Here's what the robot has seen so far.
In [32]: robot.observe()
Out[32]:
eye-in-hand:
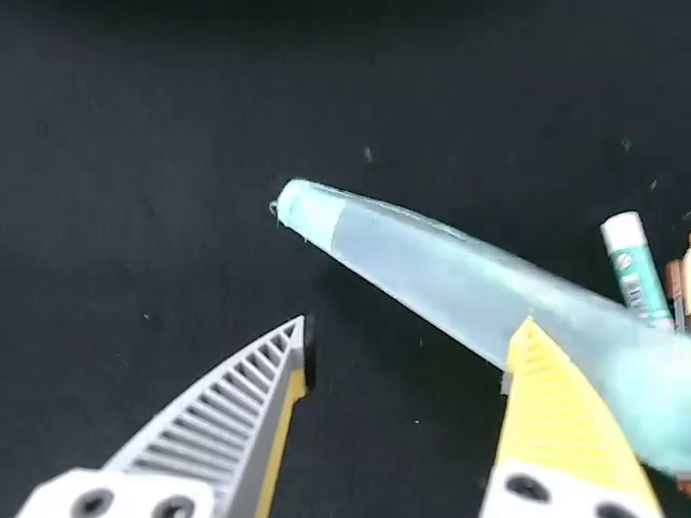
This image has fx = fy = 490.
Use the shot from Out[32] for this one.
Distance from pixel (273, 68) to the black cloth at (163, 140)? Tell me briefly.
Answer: Straight-line distance, the black cloth at (163, 140) to pixel (273, 68): 4 inches.
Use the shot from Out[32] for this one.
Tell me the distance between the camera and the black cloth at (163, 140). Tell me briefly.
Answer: The black cloth at (163, 140) sits 14 inches from the camera.
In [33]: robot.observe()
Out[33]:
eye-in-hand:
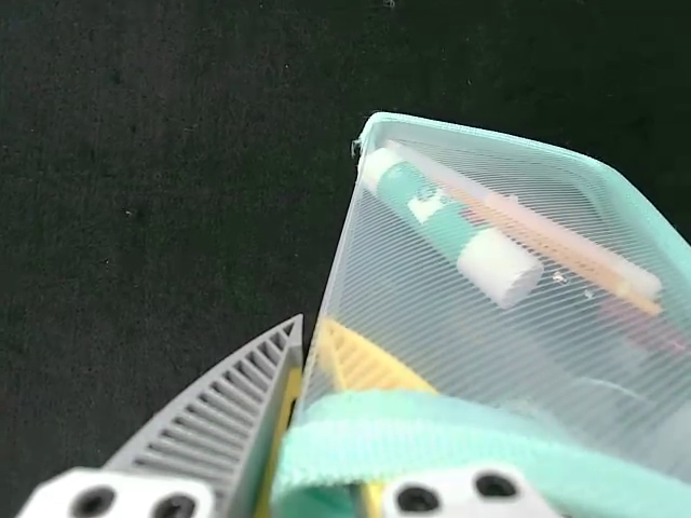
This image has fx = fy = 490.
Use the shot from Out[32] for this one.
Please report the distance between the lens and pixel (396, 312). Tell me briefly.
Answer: From the lens, pixel (396, 312) is about 13 inches away.
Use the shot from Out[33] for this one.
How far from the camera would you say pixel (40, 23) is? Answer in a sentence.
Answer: Relative to the camera, pixel (40, 23) sits at a depth of 10 inches.
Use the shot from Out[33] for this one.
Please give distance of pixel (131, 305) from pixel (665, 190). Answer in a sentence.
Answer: A straight line from pixel (131, 305) to pixel (665, 190) would be 11 inches long.
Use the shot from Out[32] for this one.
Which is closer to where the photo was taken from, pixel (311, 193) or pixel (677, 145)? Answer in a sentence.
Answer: Of pixel (311, 193) and pixel (677, 145), the camera is closer to pixel (311, 193).
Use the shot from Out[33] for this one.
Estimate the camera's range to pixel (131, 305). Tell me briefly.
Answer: The camera's distance to pixel (131, 305) comes out to 10 inches.
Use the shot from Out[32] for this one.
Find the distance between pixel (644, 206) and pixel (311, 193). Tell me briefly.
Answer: Pixel (644, 206) and pixel (311, 193) sit about 10 inches from each other.
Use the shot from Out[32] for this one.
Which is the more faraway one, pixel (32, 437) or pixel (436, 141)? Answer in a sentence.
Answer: Comparing how far pixel (32, 437) and pixel (436, 141) are from the camera, the farther is pixel (436, 141).
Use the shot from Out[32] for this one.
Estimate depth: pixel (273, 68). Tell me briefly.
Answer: The depth at pixel (273, 68) is 15 inches.
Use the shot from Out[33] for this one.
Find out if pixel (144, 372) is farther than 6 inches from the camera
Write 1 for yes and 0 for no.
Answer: 1
